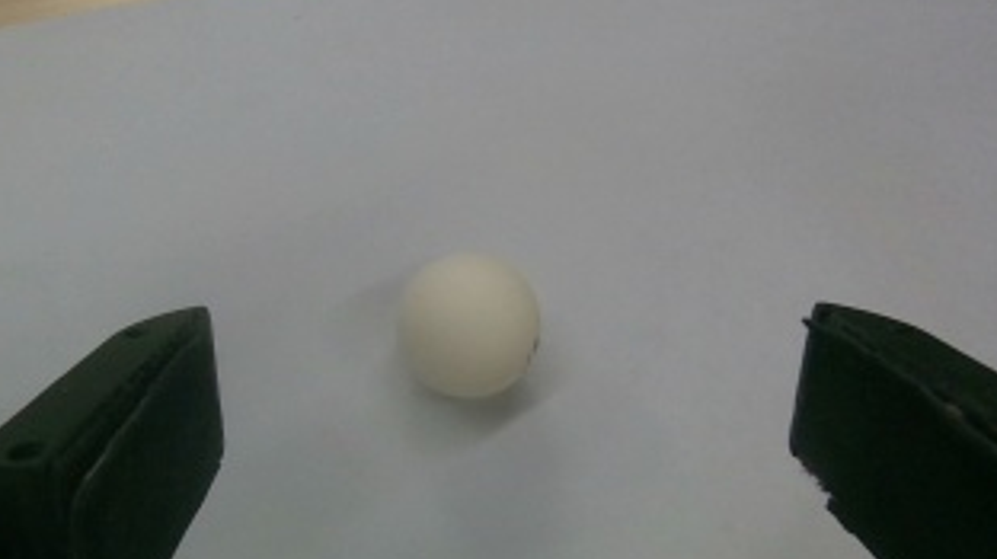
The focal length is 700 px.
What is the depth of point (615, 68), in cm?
31.2
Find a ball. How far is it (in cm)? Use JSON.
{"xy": [474, 327], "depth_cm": 17.7}
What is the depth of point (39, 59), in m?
0.27
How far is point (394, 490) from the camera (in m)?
0.18
